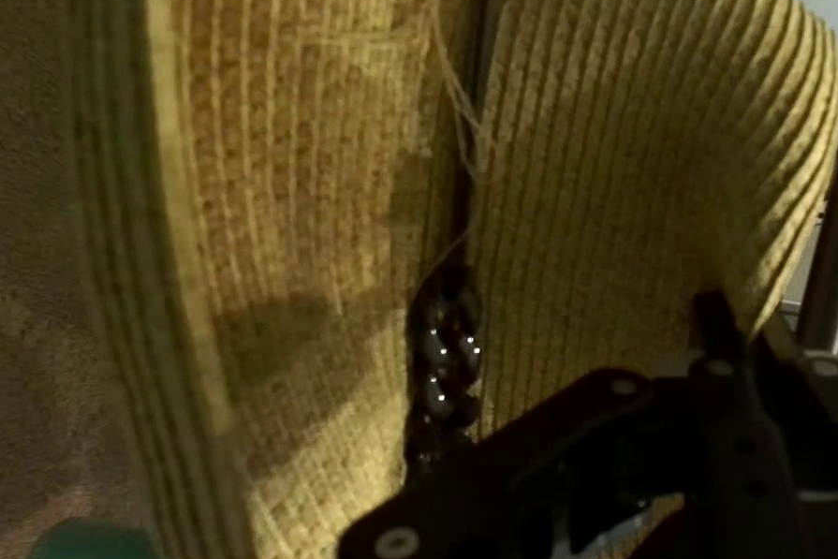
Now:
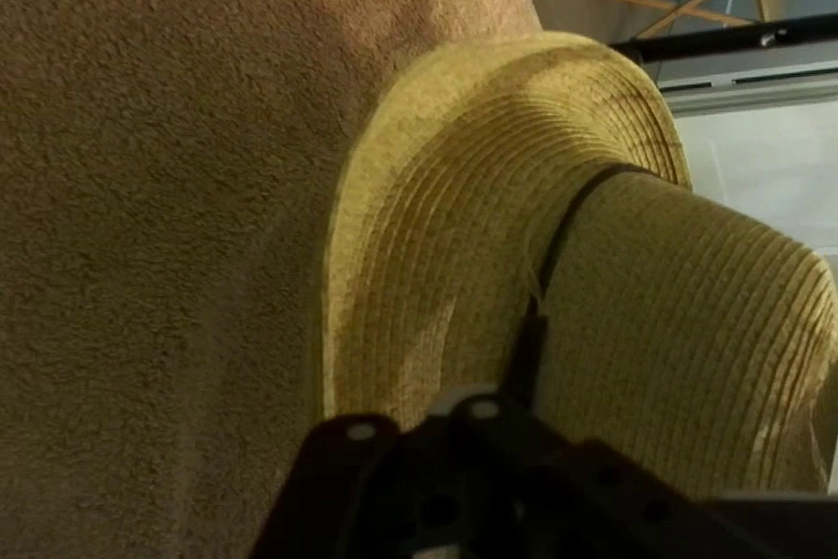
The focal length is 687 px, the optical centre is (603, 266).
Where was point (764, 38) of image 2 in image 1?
out of view
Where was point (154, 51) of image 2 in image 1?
out of view
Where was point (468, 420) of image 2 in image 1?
on the gripper
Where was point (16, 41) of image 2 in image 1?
out of view
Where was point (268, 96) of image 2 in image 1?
out of view
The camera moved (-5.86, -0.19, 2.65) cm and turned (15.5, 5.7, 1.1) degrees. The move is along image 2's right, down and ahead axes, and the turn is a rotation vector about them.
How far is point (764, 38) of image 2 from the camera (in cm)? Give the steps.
Match in image 1: out of view, so can't triangulate
Estimated depth ≈ 36.3 cm
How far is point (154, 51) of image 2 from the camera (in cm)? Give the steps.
Match in image 1: out of view, so can't triangulate
Estimated depth ≈ 27.6 cm
